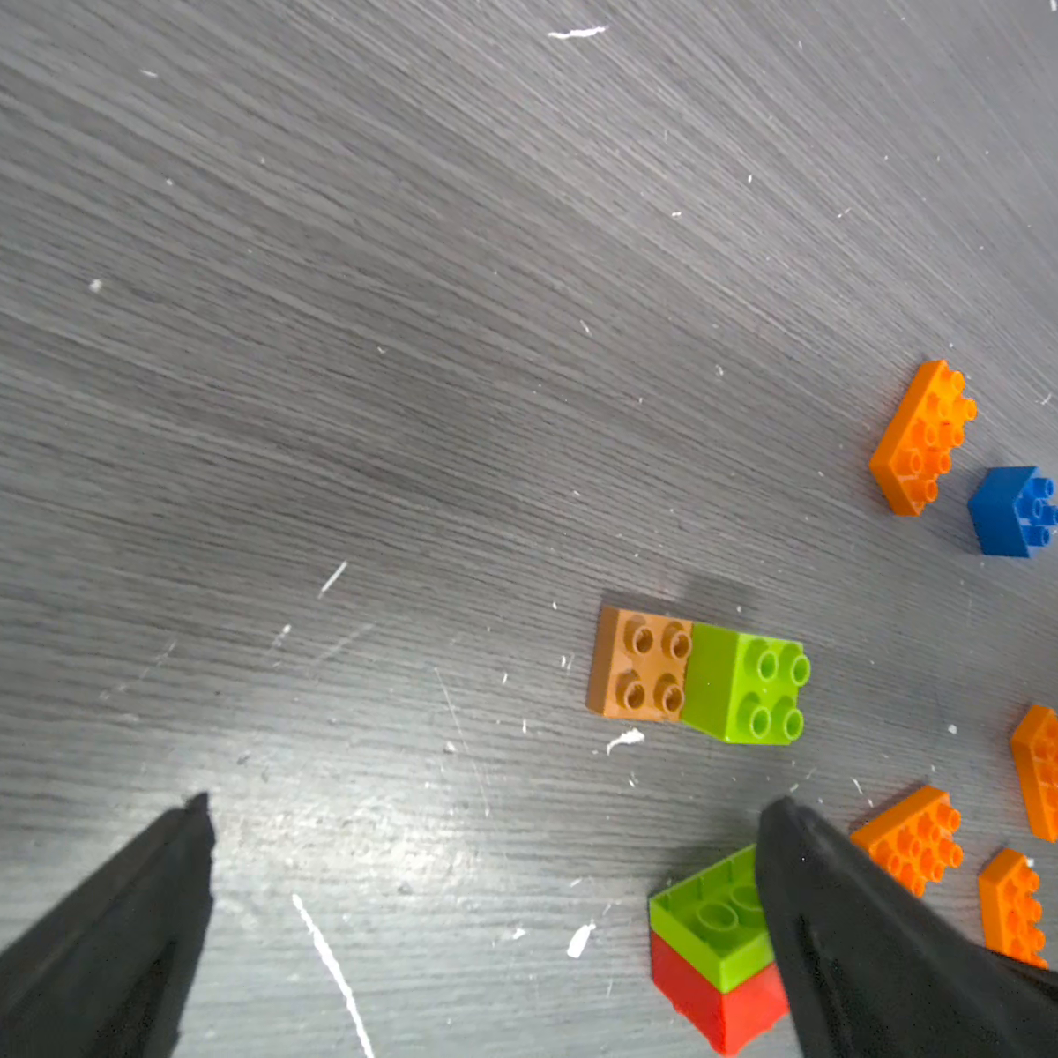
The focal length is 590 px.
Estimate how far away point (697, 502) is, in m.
0.21
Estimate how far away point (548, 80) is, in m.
0.18
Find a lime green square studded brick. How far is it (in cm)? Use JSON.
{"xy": [745, 677], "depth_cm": 18.5}
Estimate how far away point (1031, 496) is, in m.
0.29
